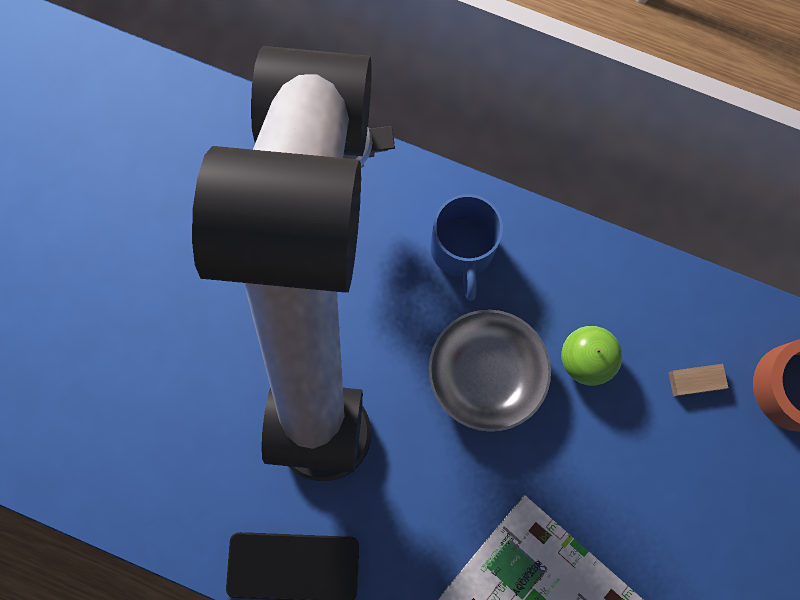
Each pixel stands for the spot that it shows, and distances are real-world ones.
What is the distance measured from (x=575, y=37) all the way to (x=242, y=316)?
0.48 meters

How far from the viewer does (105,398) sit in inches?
37.88

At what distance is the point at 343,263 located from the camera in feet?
1.55

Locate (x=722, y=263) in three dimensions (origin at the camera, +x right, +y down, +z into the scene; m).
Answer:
(0.494, -0.056, 1.299)

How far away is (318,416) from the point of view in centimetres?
71.4

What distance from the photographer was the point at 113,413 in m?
0.96

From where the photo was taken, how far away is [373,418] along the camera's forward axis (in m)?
0.96

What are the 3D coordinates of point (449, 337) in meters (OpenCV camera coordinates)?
(0.056, 0.042, 0.957)

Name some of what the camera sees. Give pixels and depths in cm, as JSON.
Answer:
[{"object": "mug", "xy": [466, 238], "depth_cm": 100.1}, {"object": "phone", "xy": [292, 567], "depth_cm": 91.8}]

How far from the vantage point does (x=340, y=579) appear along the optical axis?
0.92 metres

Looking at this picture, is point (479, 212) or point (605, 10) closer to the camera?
point (479, 212)

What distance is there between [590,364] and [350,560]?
0.34 m

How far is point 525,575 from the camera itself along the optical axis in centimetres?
91.8

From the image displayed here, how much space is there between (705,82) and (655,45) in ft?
3.09

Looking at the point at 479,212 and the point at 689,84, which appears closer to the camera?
the point at 689,84

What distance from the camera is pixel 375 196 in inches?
39.94

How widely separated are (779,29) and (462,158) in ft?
2.95

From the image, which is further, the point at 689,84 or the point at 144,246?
the point at 144,246
